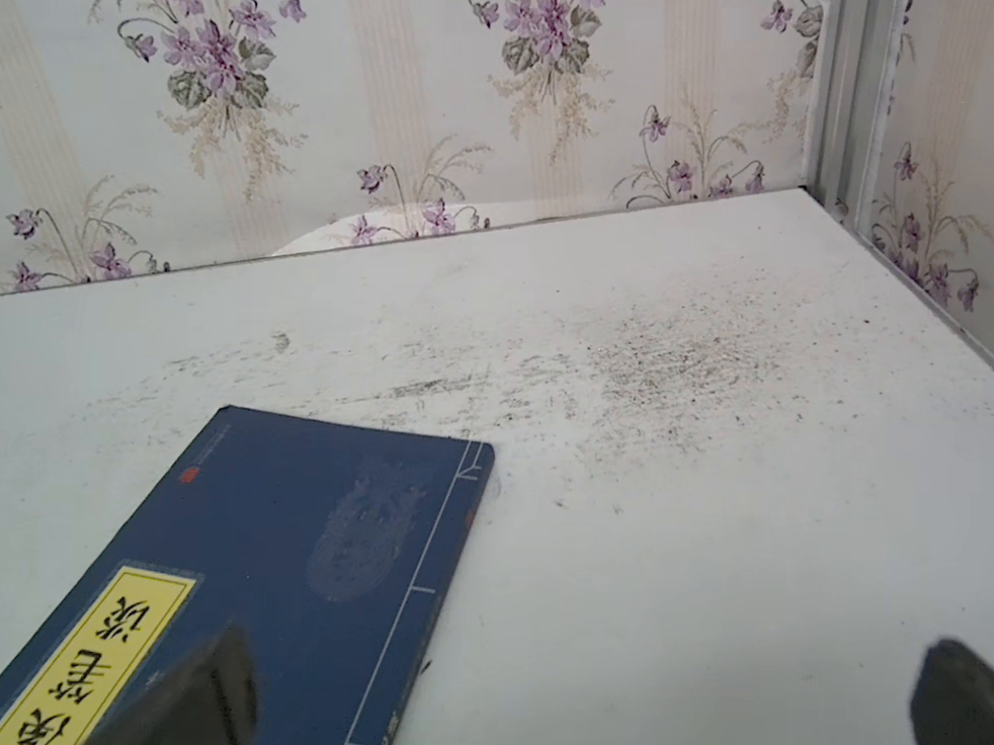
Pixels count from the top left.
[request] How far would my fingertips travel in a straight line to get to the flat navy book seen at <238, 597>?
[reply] 0.194 m.
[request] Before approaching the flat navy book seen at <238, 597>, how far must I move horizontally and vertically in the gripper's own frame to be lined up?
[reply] Left by 0.116 m and down by 0.112 m.
